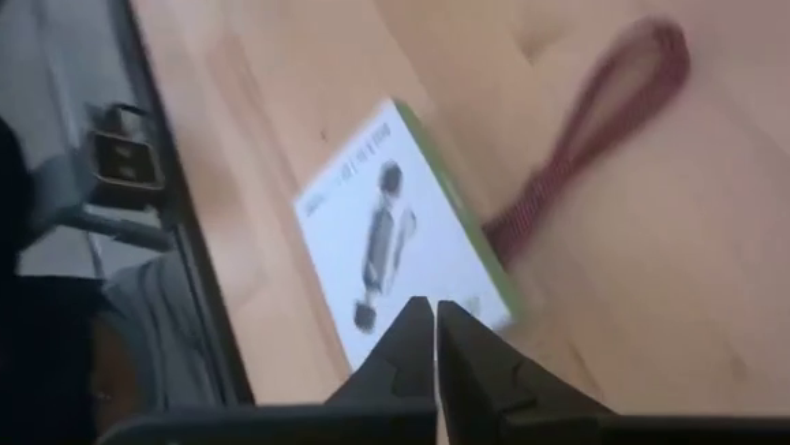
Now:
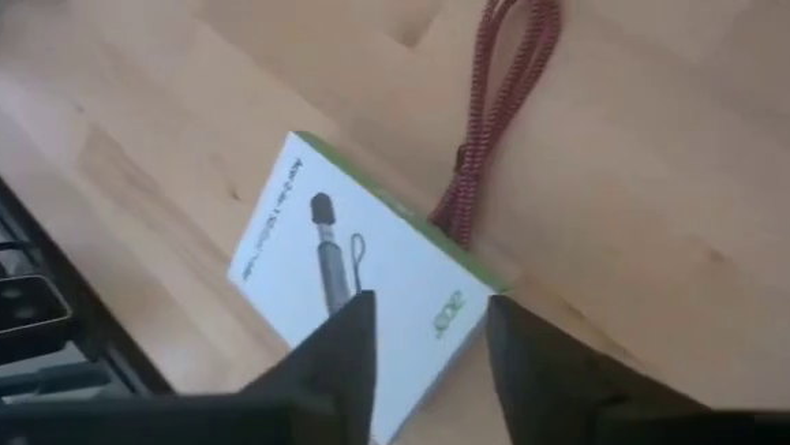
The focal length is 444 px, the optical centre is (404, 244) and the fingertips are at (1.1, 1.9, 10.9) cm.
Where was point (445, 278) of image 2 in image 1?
[471, 279]
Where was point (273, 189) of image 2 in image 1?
[357, 144]
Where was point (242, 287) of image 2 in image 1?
[301, 219]
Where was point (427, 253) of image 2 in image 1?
[465, 254]
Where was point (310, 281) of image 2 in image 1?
[357, 239]
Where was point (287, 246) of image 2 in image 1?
[350, 200]
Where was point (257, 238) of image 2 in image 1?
[329, 182]
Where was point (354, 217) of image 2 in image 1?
[415, 198]
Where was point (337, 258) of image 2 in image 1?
[388, 228]
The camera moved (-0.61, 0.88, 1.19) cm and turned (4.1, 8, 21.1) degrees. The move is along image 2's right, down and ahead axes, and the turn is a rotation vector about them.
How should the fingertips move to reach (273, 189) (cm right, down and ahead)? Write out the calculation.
In image 1: (357, 144)
Lens distortion: small
Without the rotation = (357, 144) rotated by (-4.1, -8, -21.1) degrees = (267, 209)
Shift in y = 209 − 189 = 20 px
Pixels from centre = 209 − 244 = -35 px
Depth = (focal length × move down − pixels from centre × move ahead) / shift = (444 × 0.88 − (-35) × 1.19) / 20 = (390.72 − (-41.65)) / 20 = 432.37 / 20 = 21.6 cm
Right of the camera = (x − centre x) × depth / focal length = (273 − 404) × 21.6 / 444 = -6.4 cm
Down from the camera = (y − centre y) × depth / focal length = (189 − 244) × 21.6 / 444 = -2.7 cm
Offset = (right, down, depth) − fingertips = (-6.4, -2.7, 21.6) − (1.1, 1.9, 10.9) = (-7.5, -4.6, 10.7) cm
Would closing now pinch that exact spot? no
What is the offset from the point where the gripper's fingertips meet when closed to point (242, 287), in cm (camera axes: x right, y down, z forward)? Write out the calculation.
In image 1: (301, 219)
Lens distortion: small
Without the rotation = (301, 219) rotated by (-4.1, -8, -21.1) degrees = (238, 302)
Shift in y = 302 − 287 = 15 px
Pixels from centre = 302 − 244 = 58 px
Depth = (focal length × move down − pixels from centre × move ahead) / shift = (444 × 0.88 − 58 × 1.19) / 15 = (390.72 − 69.02) / 15 = 321.7 / 15 = 21.4 cm
Right of the camera = (x − centre x) × depth / focal length = (242 − 404) × 21.4 / 444 = -7.8 cm
Down from the camera = (y − centre y) × depth / focal length = (287 − 244) × 21.4 / 444 = 2.1 cm
Offset = (right, down, depth) − fingertips = (-7.8, 2.1, 21.4) − (1.1, 1.9, 10.9) = (-8.9, 0.2, 10.5) cm
Would closing now pinch that exact spot? no
